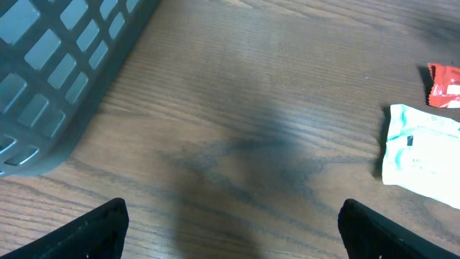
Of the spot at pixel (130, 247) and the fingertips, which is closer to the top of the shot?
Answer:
the fingertips
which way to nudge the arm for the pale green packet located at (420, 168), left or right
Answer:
right
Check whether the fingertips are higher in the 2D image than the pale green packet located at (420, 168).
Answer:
no
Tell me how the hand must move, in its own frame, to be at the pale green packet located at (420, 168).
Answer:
right 0.170 m / down 0.050 m / forward 0.101 m
